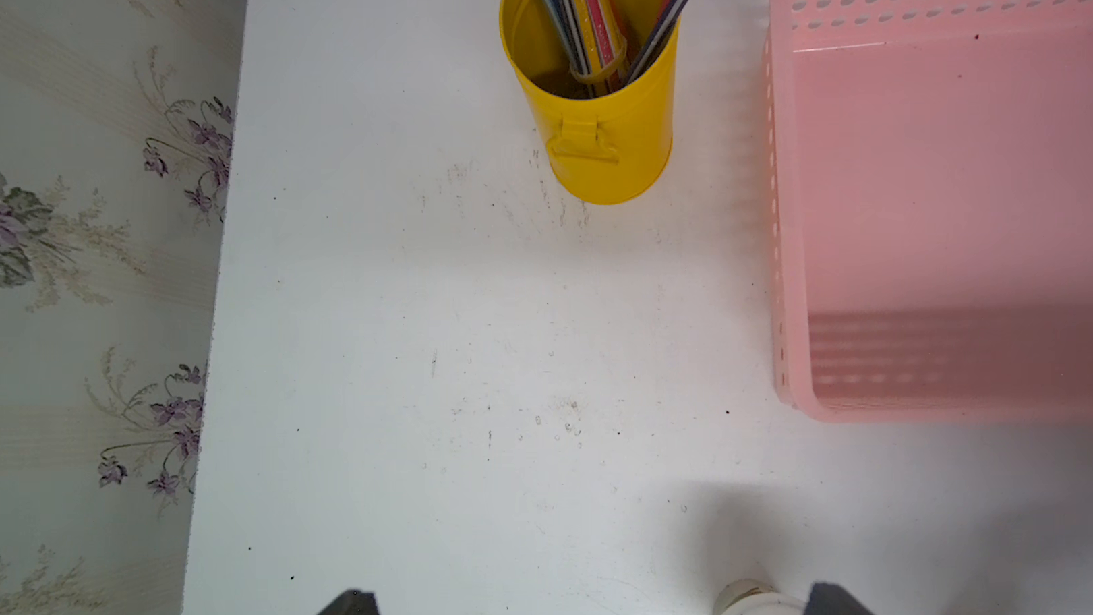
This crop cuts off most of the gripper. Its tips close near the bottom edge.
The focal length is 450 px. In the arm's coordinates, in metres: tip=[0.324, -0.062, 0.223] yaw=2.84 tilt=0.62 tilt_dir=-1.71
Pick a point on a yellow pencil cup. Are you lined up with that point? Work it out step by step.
Yellow pencil cup: pixel (608, 136)
Where the gripper would land if it went straight down: (631, 479)
Offset right in the picture ≈ -0.005 m
Offset up in the picture ≈ 0.174 m
Picture right, in the arm's axes = (cos(yaw), sin(yaw)) = (cos(2.84), sin(2.84)) = (-0.955, 0.297)
Picture up, in the arm's axes = (-sin(yaw), cos(yaw)) = (-0.297, -0.955)
Move = offset right × picture right + offset up × picture up = -0.005 × (-0.955, 0.297) + 0.174 × (-0.297, -0.955) = (-0.047, -0.168) m
Goal = tip + move = (0.324, -0.062) + (-0.047, -0.168) = (0.277, -0.230) m
Distance to move = √((-0.047)² + (-0.168)²) = 0.174 m
Lined up (within 0.02 m)? 0.174 ≥ 0.02, so no
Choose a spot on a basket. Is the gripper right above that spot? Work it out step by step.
Basket: pixel (994, 277)
Where the gripper would land if it went straight down: (631, 479)
Offset right in the picture ≈ 0.231 m
Offset up in the picture ≈ 0.118 m
Picture right, in the arm's axes = (cos(yaw), sin(yaw)) = (cos(2.84), sin(2.84)) = (-0.955, 0.297)
Picture up, in the arm's axes = (-sin(yaw), cos(yaw)) = (-0.297, -0.955)
Move = offset right × picture right + offset up × picture up = 0.231 × (-0.955, 0.297) + 0.118 × (-0.297, -0.955) = (-0.256, -0.044) m
Goal = tip + move = (0.324, -0.062) + (-0.256, -0.044) = (0.068, -0.106) m
Distance to move = √((-0.256)² + (-0.044)²) = 0.260 m
Lined up (within 0.02 m)? 0.260 ≥ 0.02, so no
